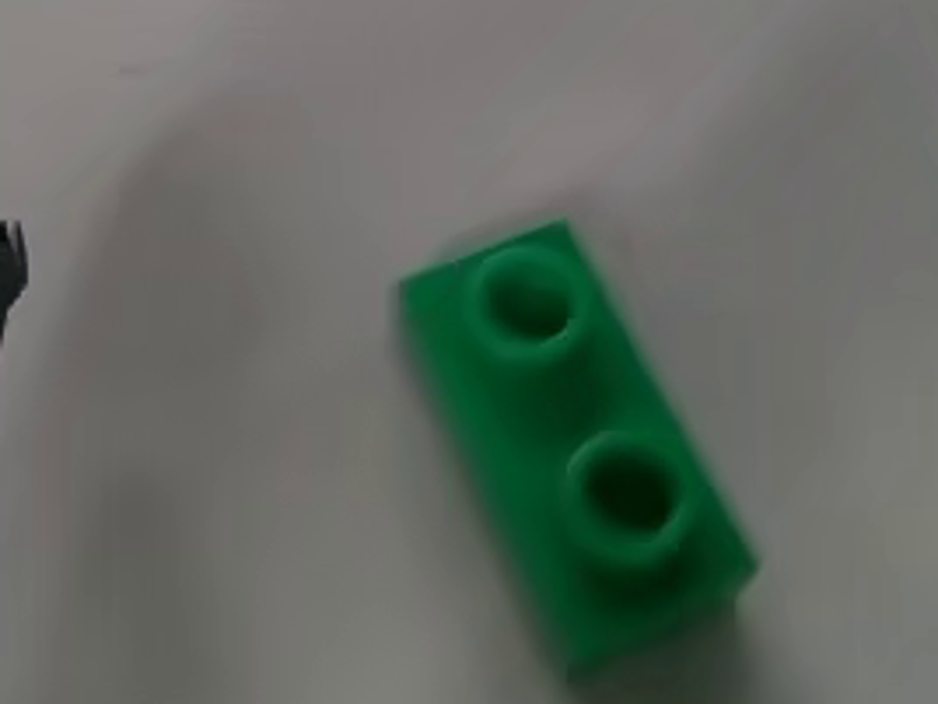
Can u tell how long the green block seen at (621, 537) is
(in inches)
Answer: 1.3 in.
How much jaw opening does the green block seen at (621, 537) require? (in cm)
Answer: 1.6 cm.
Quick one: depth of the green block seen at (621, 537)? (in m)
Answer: 0.099 m.
